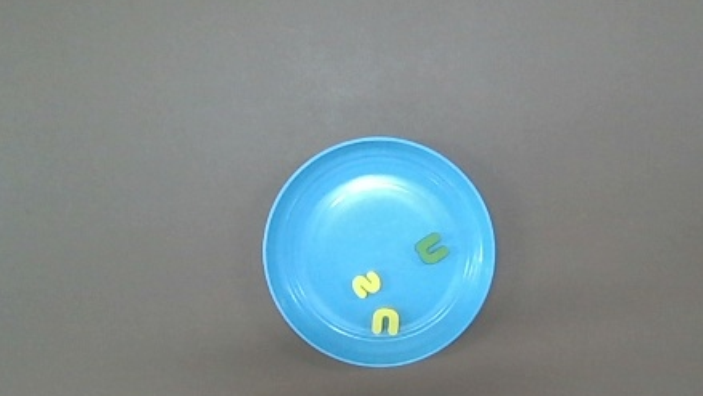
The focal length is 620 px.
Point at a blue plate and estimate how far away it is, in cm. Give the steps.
Pixel: (381, 246)
Edges: (263, 251), (494, 251)
Size in the image = 494 - 263 = 231 px
True size: about 19.7 cm
Depth = focal length * true size / size in the image = 620 * 19.7 / 231 = 52.9 cm
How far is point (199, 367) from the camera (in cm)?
56.2
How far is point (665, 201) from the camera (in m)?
0.560
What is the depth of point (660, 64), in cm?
54.4
